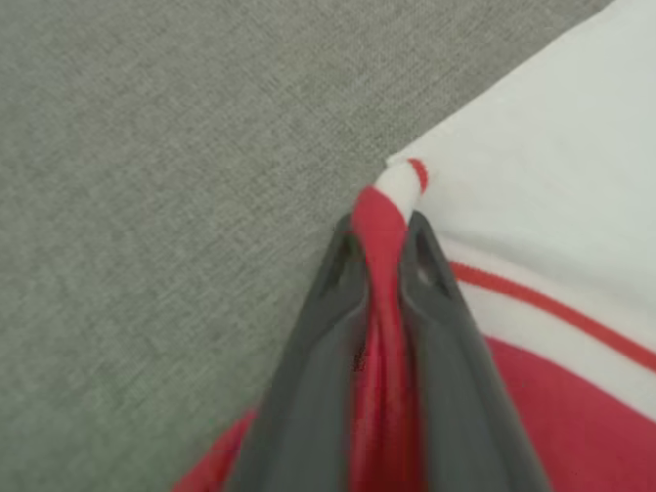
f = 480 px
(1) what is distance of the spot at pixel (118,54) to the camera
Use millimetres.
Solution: 118 millimetres
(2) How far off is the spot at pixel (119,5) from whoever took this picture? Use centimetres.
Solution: 12.5 centimetres
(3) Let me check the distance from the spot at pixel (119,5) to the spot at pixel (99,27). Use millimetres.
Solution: 8 millimetres
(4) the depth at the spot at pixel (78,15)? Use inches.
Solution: 5.0 inches
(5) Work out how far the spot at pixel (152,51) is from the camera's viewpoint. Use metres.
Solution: 0.117 metres
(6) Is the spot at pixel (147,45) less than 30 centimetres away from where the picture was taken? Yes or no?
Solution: yes
